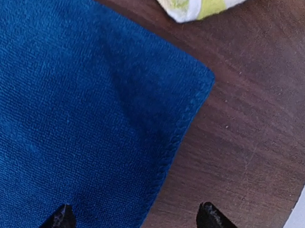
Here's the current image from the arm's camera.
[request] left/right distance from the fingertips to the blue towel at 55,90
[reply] Left 1.4 inches.
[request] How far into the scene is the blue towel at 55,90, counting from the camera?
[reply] 3.6 inches.
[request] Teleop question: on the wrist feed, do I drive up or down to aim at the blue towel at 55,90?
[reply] Up.
